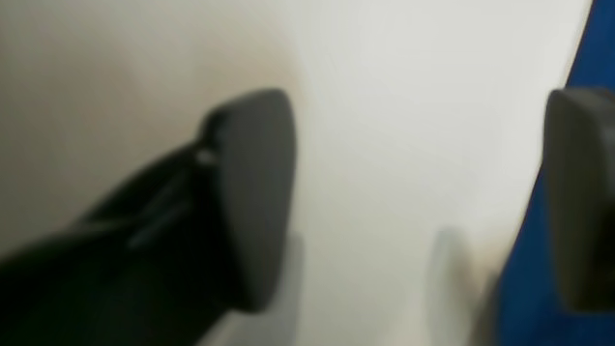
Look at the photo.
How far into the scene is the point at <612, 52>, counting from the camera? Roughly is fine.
19 cm
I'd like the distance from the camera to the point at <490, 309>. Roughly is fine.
20 cm
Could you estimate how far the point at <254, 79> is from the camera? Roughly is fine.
26 cm
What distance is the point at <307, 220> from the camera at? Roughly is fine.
24 cm
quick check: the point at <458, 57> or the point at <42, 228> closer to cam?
The point at <458, 57>
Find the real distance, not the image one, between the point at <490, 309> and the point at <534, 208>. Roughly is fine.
4 cm
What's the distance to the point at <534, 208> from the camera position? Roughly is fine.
19 cm
